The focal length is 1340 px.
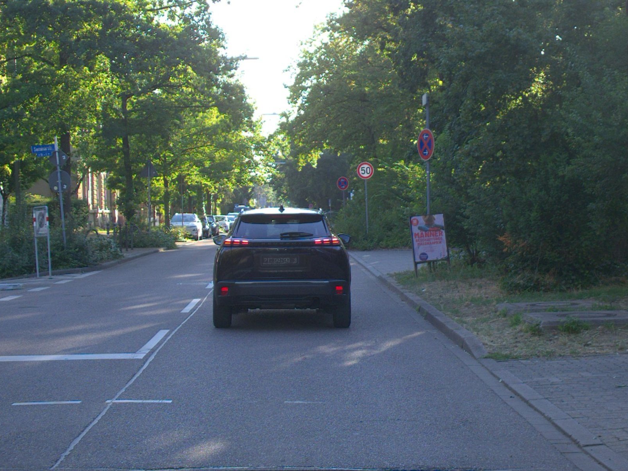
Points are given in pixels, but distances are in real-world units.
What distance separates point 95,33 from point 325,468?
1218 inches

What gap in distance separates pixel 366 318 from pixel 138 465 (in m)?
11.1

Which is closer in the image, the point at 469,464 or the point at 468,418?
the point at 469,464

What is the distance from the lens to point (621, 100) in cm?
1765

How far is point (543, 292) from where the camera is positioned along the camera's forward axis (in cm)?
1980

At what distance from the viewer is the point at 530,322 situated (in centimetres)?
1577

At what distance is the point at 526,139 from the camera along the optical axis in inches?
801

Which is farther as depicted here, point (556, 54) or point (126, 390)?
point (556, 54)

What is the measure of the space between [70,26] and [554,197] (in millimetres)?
22109

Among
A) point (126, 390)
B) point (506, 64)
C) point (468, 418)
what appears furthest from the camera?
point (506, 64)

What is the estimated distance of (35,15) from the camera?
36331 mm

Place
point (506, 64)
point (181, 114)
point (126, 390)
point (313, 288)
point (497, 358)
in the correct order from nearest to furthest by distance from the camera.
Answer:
point (126, 390), point (497, 358), point (313, 288), point (506, 64), point (181, 114)

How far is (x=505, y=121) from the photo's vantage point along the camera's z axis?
24.9m

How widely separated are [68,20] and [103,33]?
1643 mm

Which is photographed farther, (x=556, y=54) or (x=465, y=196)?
(x=465, y=196)

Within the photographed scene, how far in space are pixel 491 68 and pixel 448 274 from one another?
569 centimetres

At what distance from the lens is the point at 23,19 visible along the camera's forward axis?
118 ft

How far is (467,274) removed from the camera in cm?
2362

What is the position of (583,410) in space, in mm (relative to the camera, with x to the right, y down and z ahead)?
(2058, 1330, 10300)

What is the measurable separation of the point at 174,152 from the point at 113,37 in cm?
2514

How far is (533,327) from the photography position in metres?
15.5

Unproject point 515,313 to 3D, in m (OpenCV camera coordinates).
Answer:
(2.54, 0.98, 17.01)

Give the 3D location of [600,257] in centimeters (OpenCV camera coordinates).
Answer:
(416, 31, 1954)
